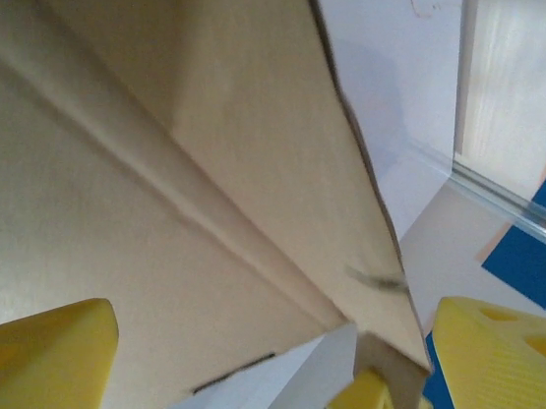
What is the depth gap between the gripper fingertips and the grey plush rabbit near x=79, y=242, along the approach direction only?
can't see any grey plush rabbit

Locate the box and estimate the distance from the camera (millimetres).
x=151, y=163, 180 mm

